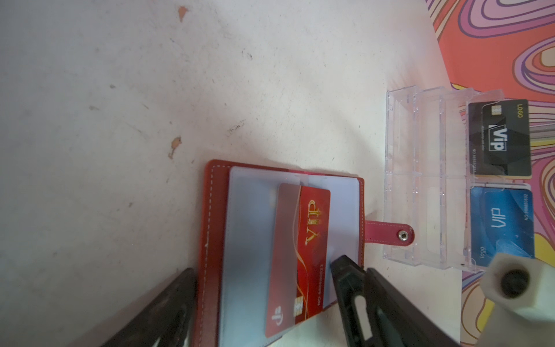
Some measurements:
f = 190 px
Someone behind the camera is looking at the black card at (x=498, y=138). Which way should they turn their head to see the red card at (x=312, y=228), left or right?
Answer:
left
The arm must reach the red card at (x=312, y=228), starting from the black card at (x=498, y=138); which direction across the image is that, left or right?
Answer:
left
